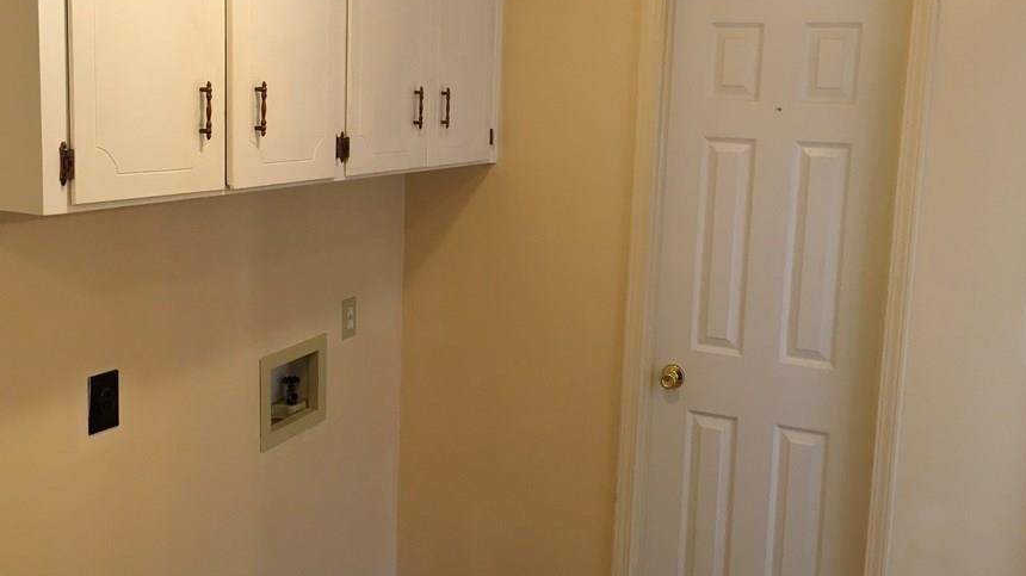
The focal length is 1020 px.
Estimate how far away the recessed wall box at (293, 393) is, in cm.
274.6
